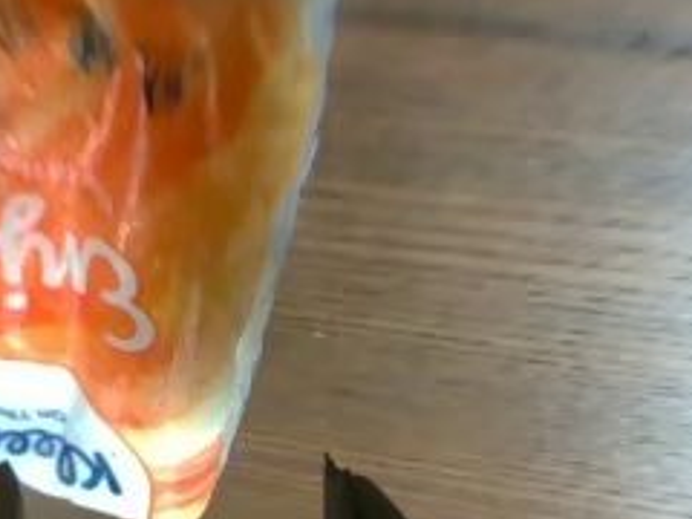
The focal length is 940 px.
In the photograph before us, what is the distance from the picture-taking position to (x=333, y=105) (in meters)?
0.103

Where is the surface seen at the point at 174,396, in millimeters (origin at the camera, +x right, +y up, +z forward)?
(-18, -14, 96)

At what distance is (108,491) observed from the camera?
0.103 m

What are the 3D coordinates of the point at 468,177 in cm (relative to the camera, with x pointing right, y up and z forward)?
(1.3, 0.9, 10.7)

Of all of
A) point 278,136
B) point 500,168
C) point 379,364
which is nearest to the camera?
point 278,136

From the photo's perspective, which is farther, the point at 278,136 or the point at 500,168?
the point at 500,168

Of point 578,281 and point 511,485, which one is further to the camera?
point 511,485

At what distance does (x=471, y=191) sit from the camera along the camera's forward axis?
109 millimetres

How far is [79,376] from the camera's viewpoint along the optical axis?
9.4 centimetres

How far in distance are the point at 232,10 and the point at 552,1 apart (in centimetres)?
3.3

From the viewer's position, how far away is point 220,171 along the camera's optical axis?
8.3 cm

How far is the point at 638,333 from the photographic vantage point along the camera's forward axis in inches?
4.73

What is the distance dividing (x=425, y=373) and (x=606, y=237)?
3.1cm

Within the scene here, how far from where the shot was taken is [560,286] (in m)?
0.117

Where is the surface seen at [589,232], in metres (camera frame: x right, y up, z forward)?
(0.026, 0.003, 0.111)

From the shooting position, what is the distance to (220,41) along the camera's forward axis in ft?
0.251

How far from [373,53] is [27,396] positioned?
51mm

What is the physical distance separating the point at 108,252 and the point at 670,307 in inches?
2.61

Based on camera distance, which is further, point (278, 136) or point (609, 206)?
point (609, 206)

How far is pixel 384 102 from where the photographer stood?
0.102 metres

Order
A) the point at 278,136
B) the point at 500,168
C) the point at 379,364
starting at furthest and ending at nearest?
the point at 379,364
the point at 500,168
the point at 278,136

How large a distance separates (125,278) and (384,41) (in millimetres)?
36

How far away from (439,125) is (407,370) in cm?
3.9
